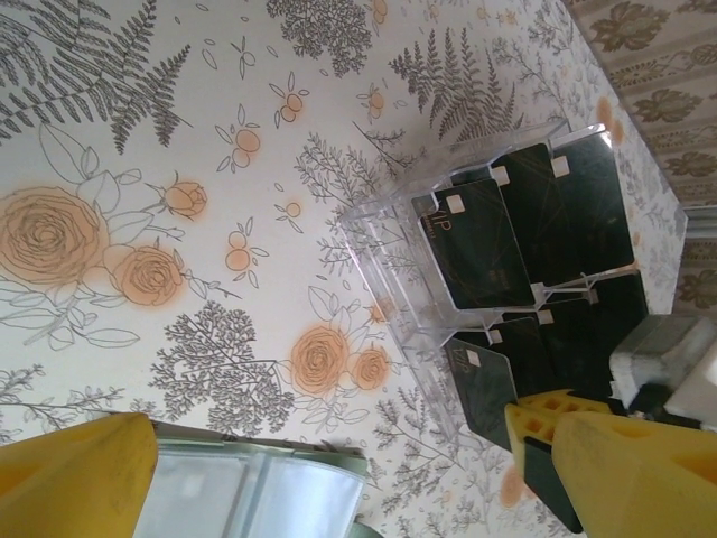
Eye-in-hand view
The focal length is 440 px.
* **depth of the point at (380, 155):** 0.281 m
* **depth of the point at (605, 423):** 0.084 m
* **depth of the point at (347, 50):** 0.261 m
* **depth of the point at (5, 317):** 0.166 m
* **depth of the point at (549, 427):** 0.236 m
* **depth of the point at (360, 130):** 0.270 m
